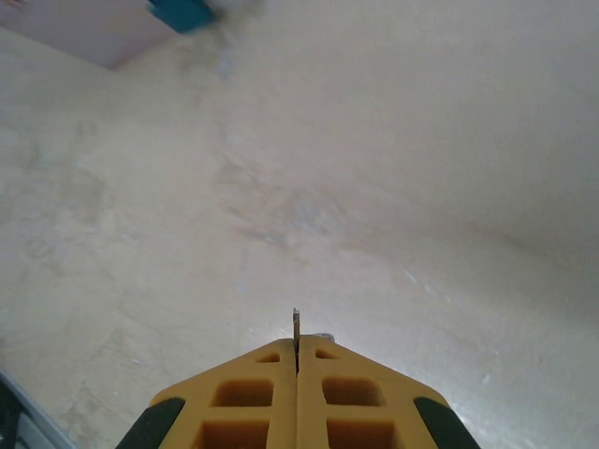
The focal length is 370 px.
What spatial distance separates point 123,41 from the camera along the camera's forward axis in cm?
24.3

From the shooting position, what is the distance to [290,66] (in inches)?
7.65

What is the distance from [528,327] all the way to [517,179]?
0.183 feet

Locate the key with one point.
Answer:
(296, 327)

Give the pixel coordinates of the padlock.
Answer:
(182, 11)

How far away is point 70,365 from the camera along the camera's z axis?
0.30 metres

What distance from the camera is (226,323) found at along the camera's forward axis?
0.21 m

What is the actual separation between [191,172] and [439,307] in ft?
0.53

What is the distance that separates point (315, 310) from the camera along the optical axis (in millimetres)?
183

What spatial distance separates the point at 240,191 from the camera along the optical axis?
0.690ft

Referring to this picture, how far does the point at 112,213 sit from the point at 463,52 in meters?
0.25

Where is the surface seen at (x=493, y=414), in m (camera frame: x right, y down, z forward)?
(0.076, 0.075, 0.141)

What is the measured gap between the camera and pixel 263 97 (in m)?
0.20

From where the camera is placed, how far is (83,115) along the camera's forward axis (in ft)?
0.98

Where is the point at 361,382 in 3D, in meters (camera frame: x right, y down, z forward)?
(0.013, 0.031, 0.072)

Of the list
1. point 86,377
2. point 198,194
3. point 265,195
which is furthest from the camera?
point 86,377

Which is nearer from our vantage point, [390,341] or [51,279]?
[390,341]

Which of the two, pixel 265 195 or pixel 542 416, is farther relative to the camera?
pixel 265 195

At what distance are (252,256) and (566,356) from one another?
0.476 ft
